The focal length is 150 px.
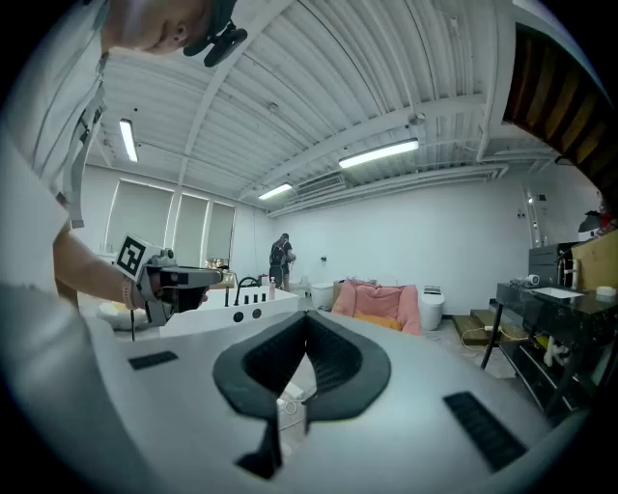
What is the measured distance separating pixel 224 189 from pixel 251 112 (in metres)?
2.74

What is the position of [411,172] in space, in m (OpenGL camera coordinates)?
(2.083, 1.375, -2.427)

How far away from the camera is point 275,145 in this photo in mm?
2155

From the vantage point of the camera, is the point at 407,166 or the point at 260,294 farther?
the point at 407,166

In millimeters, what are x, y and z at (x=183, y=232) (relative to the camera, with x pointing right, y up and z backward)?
(-3304, 217, -3173)

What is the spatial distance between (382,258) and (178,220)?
4995mm

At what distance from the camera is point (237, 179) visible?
3.26 m

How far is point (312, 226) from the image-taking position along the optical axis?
160.81 inches

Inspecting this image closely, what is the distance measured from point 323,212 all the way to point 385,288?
305.6 centimetres

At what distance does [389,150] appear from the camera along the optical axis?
1.63 m

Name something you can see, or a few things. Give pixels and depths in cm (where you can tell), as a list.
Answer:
- person (279, 260): 303.6 cm
- pillow (379, 322)

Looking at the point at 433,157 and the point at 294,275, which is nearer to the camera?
the point at 433,157

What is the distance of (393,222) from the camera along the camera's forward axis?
268.5 cm

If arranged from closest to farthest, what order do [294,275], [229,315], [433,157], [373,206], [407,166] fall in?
[229,315]
[433,157]
[407,166]
[373,206]
[294,275]

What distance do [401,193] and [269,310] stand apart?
10.297 ft

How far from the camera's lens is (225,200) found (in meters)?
4.00

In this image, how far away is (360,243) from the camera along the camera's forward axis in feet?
10.13

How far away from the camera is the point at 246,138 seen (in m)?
1.96
